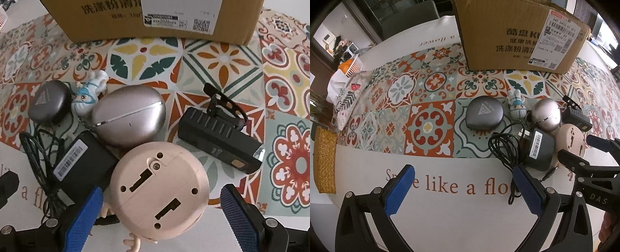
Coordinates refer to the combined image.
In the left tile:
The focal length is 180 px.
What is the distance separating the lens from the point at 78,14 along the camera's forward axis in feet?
0.535

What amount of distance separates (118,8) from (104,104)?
4.20 inches

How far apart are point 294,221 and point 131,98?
0.191 m

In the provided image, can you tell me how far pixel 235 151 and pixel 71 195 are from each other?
133 mm

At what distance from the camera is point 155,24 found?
171 mm

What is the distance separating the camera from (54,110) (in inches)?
6.41

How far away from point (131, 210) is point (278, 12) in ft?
1.129

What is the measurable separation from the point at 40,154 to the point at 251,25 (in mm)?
273

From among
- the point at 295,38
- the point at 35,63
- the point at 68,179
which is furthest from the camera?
the point at 35,63

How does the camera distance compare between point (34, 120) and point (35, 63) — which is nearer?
point (34, 120)

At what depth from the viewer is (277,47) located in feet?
0.560

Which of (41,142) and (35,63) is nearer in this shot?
(41,142)

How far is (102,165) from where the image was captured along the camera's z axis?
0.431ft

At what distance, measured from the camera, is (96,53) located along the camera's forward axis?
0.686ft

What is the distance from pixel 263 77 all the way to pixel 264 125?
0.057m

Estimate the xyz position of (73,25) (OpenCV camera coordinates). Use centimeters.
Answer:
(-10.3, -12.9, 18.0)

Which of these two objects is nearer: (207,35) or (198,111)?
(198,111)

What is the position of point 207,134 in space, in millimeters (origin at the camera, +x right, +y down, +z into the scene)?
(38, 6, 124)

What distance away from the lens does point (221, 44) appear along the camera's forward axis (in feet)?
0.597

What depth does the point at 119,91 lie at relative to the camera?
14.7 centimetres

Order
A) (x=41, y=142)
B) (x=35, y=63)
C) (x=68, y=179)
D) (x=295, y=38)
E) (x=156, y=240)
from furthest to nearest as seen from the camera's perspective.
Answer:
(x=35, y=63)
(x=295, y=38)
(x=41, y=142)
(x=68, y=179)
(x=156, y=240)

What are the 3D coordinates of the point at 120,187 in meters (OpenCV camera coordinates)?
(-0.024, 0.042, 0.114)

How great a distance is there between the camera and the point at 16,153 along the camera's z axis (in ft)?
0.612
